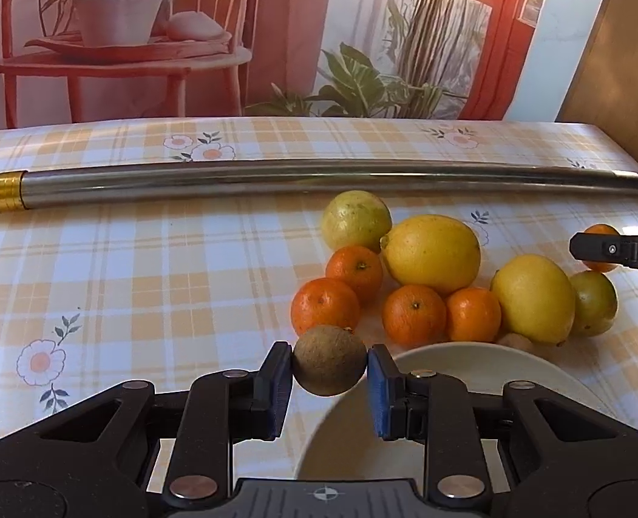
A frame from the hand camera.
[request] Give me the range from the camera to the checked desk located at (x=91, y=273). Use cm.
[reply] About 26.9 cm.
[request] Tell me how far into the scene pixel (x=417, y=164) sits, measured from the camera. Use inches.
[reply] About 14.5 in.
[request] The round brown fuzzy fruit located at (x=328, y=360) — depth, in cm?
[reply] About 13.9 cm.
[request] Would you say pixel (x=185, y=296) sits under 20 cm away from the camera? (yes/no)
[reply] No.
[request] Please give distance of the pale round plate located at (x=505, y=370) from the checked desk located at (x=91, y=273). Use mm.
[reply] About 261 mm.
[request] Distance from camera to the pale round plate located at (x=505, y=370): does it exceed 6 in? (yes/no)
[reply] Yes.
